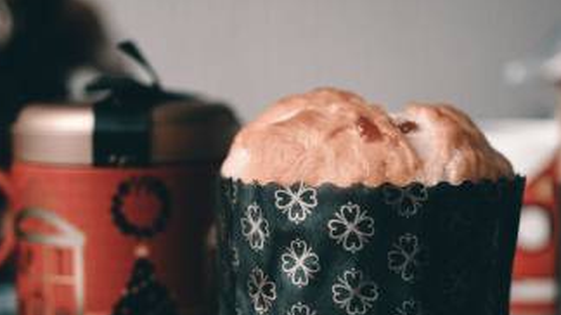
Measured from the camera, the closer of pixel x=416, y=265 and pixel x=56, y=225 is pixel x=416, y=265.
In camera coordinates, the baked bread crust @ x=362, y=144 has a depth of 49 centimeters.
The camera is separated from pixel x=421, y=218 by 48 centimeters.
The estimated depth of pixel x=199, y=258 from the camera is 58 centimeters.
